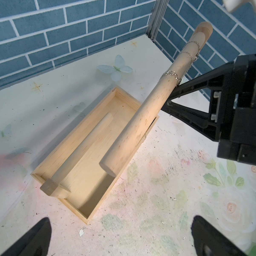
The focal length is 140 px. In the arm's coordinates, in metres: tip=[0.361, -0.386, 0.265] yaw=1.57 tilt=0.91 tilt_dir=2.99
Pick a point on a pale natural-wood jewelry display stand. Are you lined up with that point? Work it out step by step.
Pale natural-wood jewelry display stand: at (134, 126)
Where the gripper would land, going straight down: (100, 210)
Error right in the picture: about 0.012 m
Error up in the picture: about 0.068 m
Picture right, in the arm's axes = (cos(yaw), sin(yaw)) = (cos(1.57), sin(1.57)) = (0.001, 1.000)
Picture up, in the arm's axes = (-sin(yaw), cos(yaw)) = (-1.000, 0.001)
Move = error right * picture right + error up * picture up = 0.012 * (0.001, 1.000) + 0.068 * (-1.000, 0.001) = (-0.068, 0.012) m
New position = tip + move = (0.361, -0.386) + (-0.068, 0.012) = (0.293, -0.374) m
Length of the move = sqrt((-0.068)^2 + 0.012^2) = 0.069 m
Lined up (within 0.02 m)? 0.069 >= 0.02, so no
